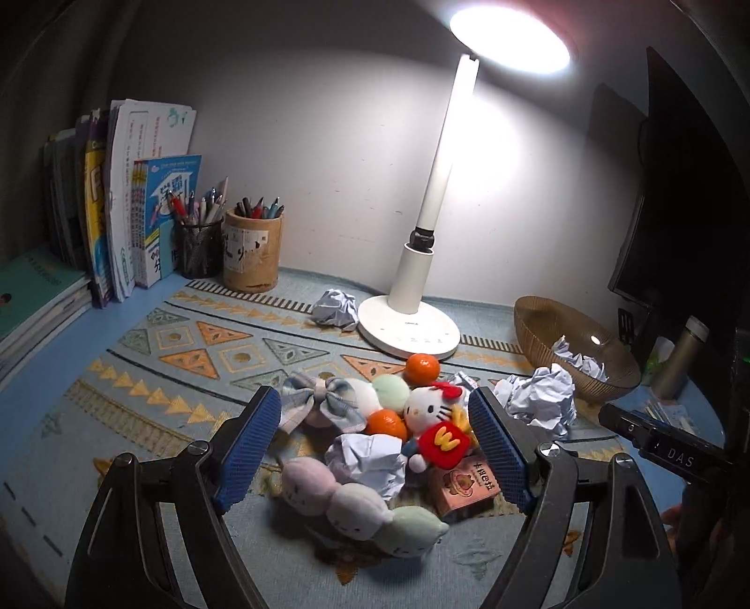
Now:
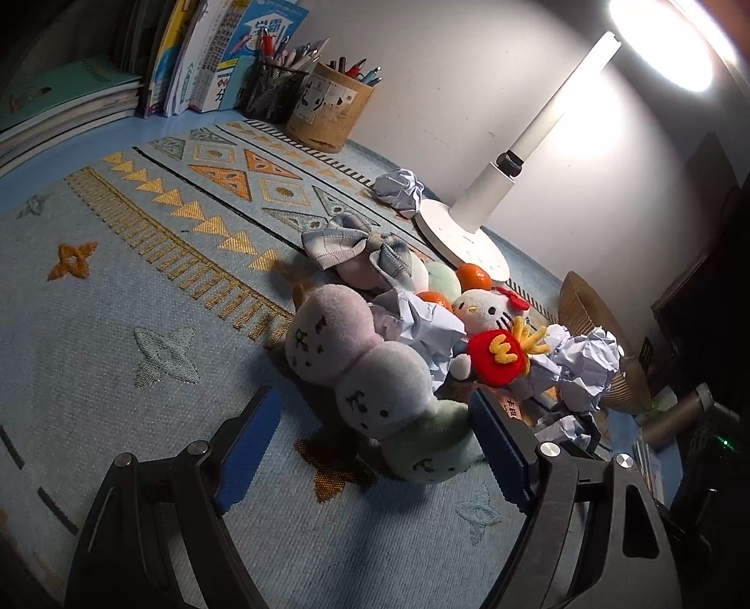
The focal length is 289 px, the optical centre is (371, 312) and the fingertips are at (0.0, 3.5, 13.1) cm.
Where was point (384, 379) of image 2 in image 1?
[346, 513]
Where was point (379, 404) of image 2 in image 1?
[352, 526]
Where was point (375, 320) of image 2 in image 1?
[332, 466]
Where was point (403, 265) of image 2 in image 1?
[347, 403]
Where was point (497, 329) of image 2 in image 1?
[439, 422]
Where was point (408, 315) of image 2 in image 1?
[351, 459]
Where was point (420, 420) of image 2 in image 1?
[383, 527]
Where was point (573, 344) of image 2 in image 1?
[521, 391]
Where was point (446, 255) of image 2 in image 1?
[393, 352]
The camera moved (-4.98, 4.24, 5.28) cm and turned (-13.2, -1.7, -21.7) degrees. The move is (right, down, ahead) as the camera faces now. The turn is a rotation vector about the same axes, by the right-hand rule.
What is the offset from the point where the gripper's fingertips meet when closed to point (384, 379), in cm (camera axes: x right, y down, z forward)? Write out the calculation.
Same point in image 1: (346, 513)
Lens distortion: too large to triangulate
Estimated depth ≈ 11.3 cm
Right of the camera = (x − centre x) × depth / focal length = (384 − 371) × 11.3 / 289 = 0.5 cm
Down from the camera = (y − centre y) × depth / focal length = (379 − 312) × 11.3 / 289 = 2.6 cm
Offset = (right, down, depth) − fingertips = (0.5, 2.6, 11.3) − (0.0, 3.5, 13.1) = (0.5, -0.9, -1.8) cm
Between the fingers? maybe
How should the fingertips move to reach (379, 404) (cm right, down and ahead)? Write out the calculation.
Same point in image 1: (352, 526)
Lens distortion: too large to triangulate
Estimated depth ≈ 11.3 cm
Right of the camera ≈ 0.3 cm
Down from the camera ≈ 3.8 cm
Offset = (right, down, depth) − fingertips = (0.3, 3.8, 11.3) − (0.0, 3.5, 13.1) = (0.3, 0.3, -1.8) cm
Between the fingers? yes
